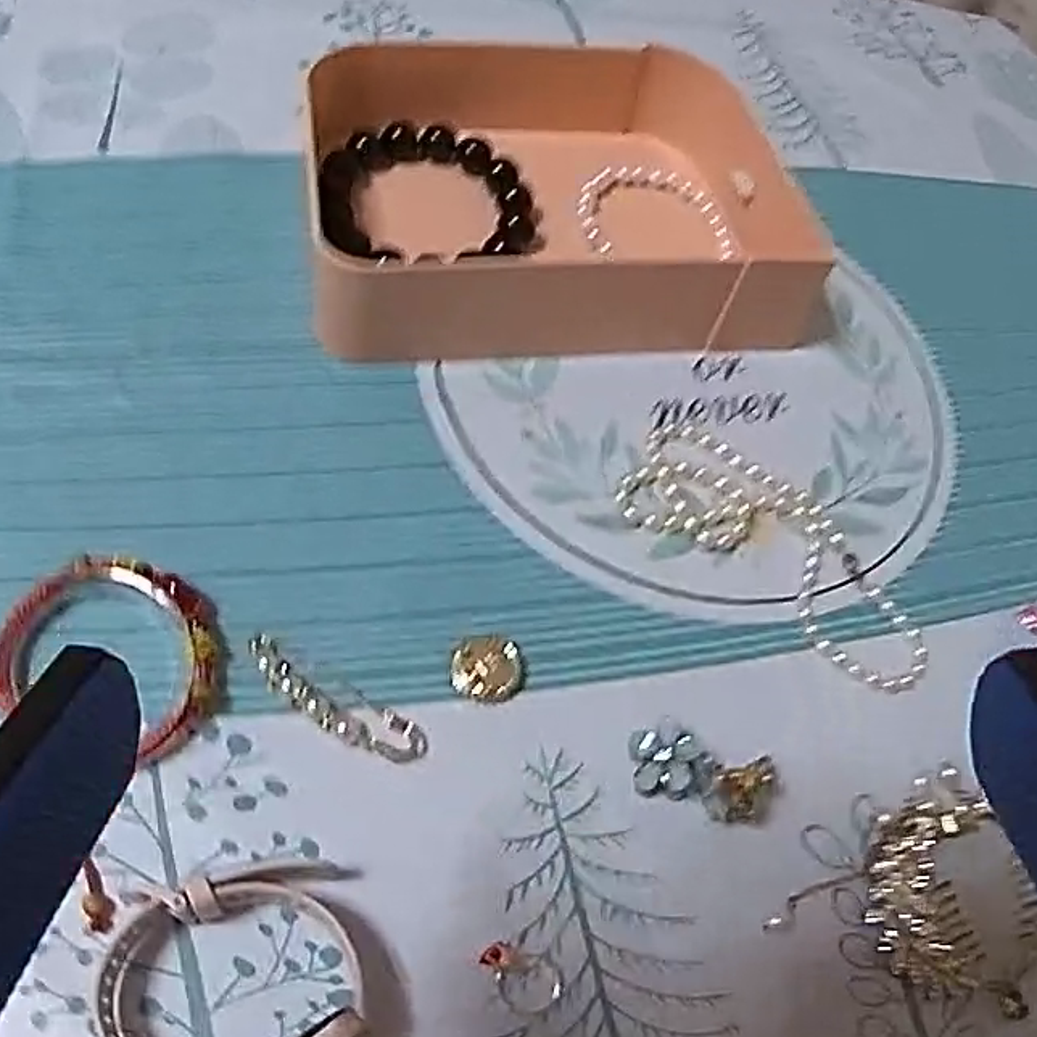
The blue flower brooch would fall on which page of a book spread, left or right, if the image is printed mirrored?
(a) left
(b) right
a
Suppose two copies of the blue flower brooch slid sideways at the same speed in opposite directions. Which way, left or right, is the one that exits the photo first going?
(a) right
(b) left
a
